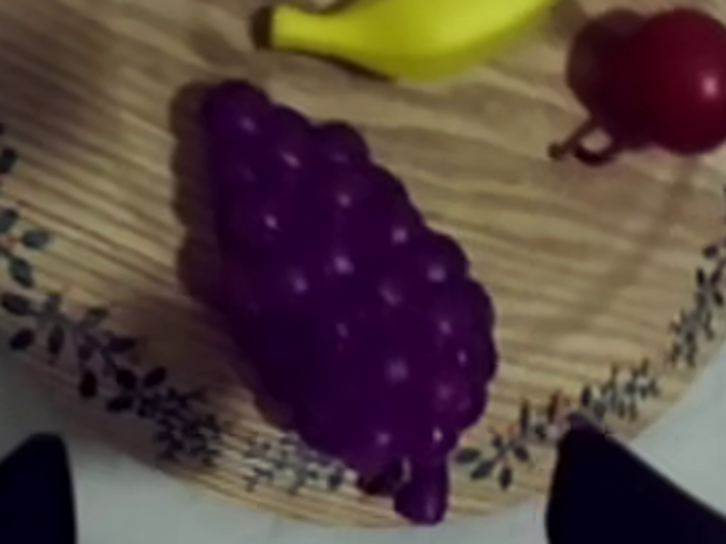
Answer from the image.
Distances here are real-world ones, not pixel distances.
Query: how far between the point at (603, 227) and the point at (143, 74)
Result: A string stretched from the point at (603, 227) to the point at (143, 74) would measure 167 mm.
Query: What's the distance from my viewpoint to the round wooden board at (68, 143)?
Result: Seen from the camera, the round wooden board at (68, 143) lies at a depth of 226 mm.
